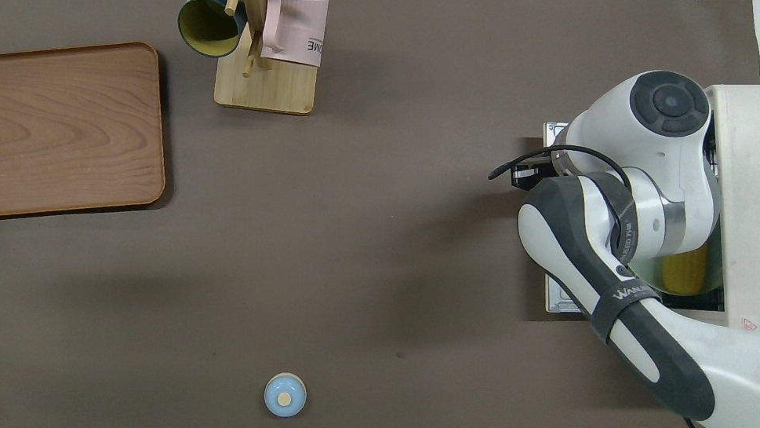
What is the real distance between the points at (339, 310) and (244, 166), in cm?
27.4
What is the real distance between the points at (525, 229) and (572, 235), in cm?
5.4
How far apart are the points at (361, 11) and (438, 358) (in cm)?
57.4
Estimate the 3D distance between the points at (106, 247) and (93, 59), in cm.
30.8
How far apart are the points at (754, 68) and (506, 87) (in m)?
0.41
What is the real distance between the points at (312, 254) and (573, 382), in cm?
45.3
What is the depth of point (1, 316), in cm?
83.8
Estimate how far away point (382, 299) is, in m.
0.84
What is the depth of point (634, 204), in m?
0.50
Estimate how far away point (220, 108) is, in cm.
87.3
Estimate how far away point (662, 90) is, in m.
0.48
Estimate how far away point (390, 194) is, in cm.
85.6
